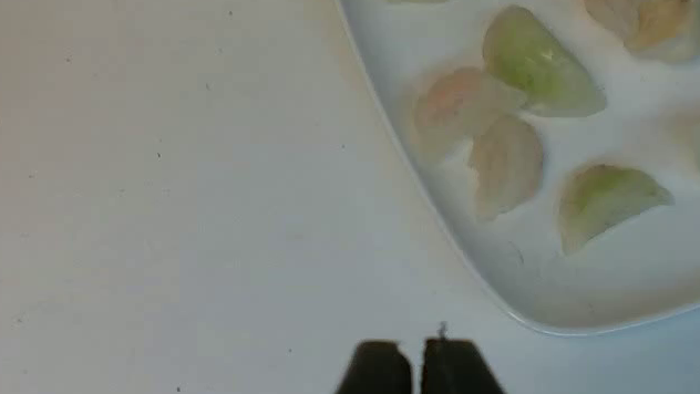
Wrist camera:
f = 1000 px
pixel (246,95) range from camera = 41.5 centimeters
pixel (691,11) range from camera = 40.9 centimeters
pixel (511,334) range from camera = 38.0 centimeters
pixel (163,207) range from camera = 39.9 centimeters
